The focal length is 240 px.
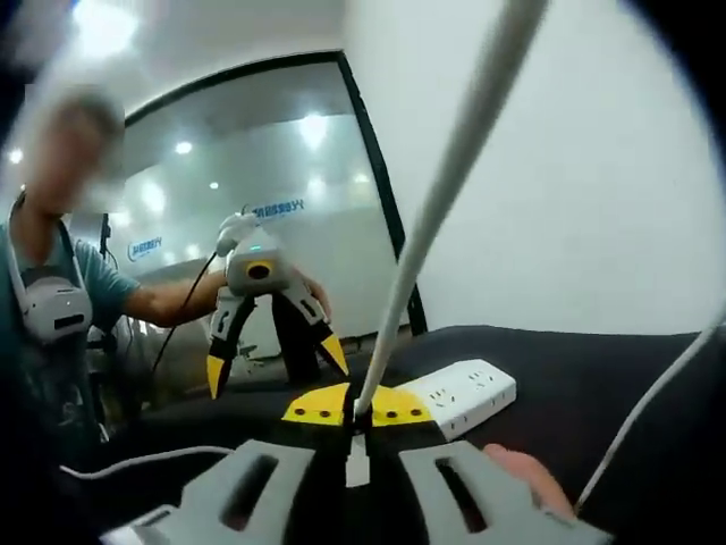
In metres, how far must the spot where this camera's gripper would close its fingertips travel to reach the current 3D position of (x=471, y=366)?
0.14

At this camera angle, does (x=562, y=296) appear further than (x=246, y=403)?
No

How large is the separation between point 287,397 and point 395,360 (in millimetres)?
211

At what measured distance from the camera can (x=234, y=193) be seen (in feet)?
2.75

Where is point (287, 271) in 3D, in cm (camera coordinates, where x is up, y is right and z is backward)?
(0.0, -8.3, -25.7)

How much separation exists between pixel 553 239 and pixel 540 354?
175mm

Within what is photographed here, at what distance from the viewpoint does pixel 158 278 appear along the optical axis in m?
0.74

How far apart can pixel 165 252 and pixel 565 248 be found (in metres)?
1.24

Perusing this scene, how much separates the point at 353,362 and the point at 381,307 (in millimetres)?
414

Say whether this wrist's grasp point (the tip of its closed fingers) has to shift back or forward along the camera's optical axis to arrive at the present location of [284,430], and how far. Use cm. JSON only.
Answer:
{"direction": "back", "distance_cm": 6.7}

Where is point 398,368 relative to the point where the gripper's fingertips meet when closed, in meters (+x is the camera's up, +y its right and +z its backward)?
(-0.110, 0.051, -0.254)

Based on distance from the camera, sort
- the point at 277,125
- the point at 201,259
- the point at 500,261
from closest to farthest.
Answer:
the point at 500,261
the point at 201,259
the point at 277,125

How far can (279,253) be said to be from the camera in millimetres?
232

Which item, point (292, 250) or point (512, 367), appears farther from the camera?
point (292, 250)

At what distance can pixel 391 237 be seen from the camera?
0.91 m

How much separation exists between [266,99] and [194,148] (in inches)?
17.25

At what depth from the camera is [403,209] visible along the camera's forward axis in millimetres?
834

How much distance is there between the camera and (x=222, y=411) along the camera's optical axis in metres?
0.28

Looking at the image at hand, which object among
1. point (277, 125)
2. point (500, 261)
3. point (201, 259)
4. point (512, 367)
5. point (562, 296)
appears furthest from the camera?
point (277, 125)

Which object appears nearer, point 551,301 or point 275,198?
point 551,301

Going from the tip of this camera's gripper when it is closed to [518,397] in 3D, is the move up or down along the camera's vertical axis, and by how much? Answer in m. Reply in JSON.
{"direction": "down", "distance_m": 0.066}

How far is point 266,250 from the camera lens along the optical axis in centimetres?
22.2

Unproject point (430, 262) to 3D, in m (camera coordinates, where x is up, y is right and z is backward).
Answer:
(0.027, 0.212, -0.725)

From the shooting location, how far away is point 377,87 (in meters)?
0.76

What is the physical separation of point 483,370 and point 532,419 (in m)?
0.07

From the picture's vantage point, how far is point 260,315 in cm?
82.4

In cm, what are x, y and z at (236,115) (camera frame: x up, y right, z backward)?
(78.2, -62.8, -88.6)
